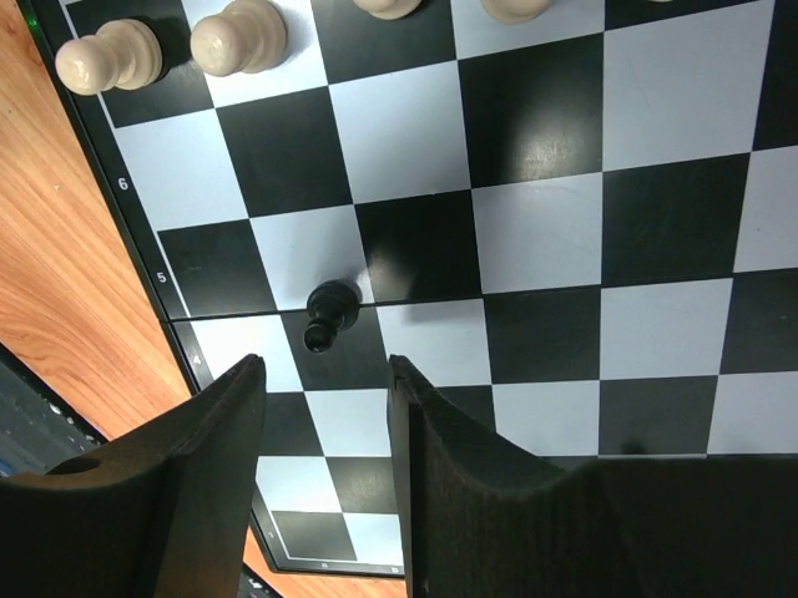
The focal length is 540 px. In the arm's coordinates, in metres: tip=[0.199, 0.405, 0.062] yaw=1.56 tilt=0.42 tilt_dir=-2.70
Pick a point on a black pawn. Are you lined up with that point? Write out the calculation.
Black pawn: at (334, 298)
Spot straight below the gripper: (338, 333)
Gap right in the image ≈ 0.000 m
Gap up in the image ≈ 0.012 m
Image right, in the arm's axes = (cos(yaw), sin(yaw)) = (cos(1.56), sin(1.56)) = (0.011, 1.000)
Image up, in the arm's axes = (-sin(yaw), cos(yaw)) = (-1.000, 0.011)
Move = gap right · image right + gap up · image up = 0.000 · (0.011, 1.000) + 0.012 · (-1.000, 0.011) = (-0.012, 0.000) m
New position = tip + move = (0.199, 0.405) + (-0.012, 0.000) = (0.187, 0.405) m
Length of the move = √((-0.012)² + 0.000²) = 0.012 m
Lined up (within 0.02 m)? 0.012 < 0.02, so yes
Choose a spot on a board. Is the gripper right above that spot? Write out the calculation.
Board: at (577, 181)
Spot straight below the gripper: (338, 333)
Gap right in the image ≈ 0.060 m
Gap up in the image ≈ 0.050 m
Image right, in the arm's axes = (cos(yaw), sin(yaw)) = (cos(1.56), sin(1.56)) = (0.011, 1.000)
Image up, in the arm's axes = (-sin(yaw), cos(yaw)) = (-1.000, 0.011)
Move = gap right · image right + gap up · image up = 0.060 · (0.011, 1.000) + 0.050 · (-1.000, 0.011) = (-0.049, 0.061) m
New position = tip + move = (0.199, 0.405) + (-0.049, 0.061) = (0.150, 0.466) m
Length of the move = √((-0.049)² + 0.061²) = 0.078 m
Lined up (within 0.02 m)? 0.078 ≥ 0.02, so no
